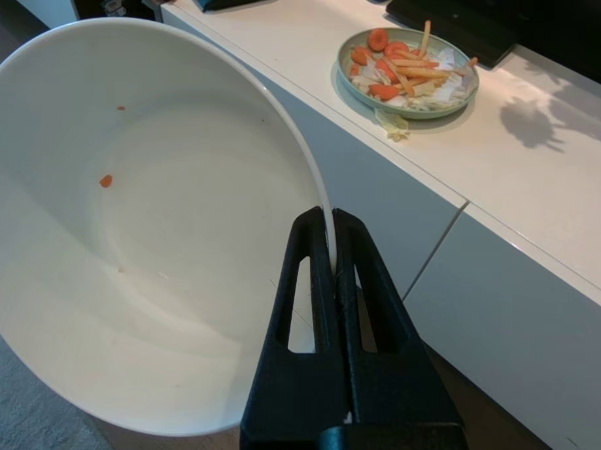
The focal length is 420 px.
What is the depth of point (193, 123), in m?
0.163
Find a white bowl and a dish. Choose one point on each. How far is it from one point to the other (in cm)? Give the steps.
White bowl: at (125, 270), depth ≈ 19.1 cm
Dish: at (448, 92), depth ≈ 55.4 cm
Difference across the image ≈ 34.9 cm
Depth difference = 55.4 - 19.1 = 36.3 cm
Distance = √(difference across the image² + depth difference²) = √(34.9² + 36.3²) = 50.4 cm
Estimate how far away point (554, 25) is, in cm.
65.8
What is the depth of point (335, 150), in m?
0.573
